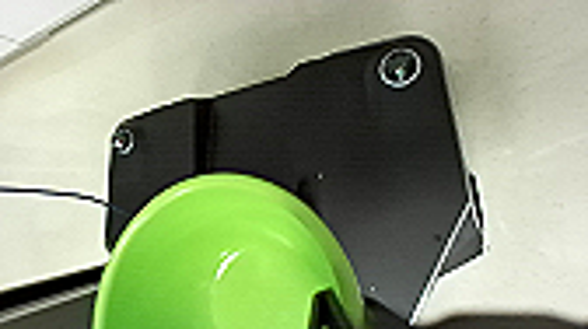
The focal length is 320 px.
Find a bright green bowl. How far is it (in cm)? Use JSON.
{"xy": [229, 257], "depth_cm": 17.9}
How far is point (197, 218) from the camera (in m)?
0.165
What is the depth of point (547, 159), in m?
0.605
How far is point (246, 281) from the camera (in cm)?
17.4
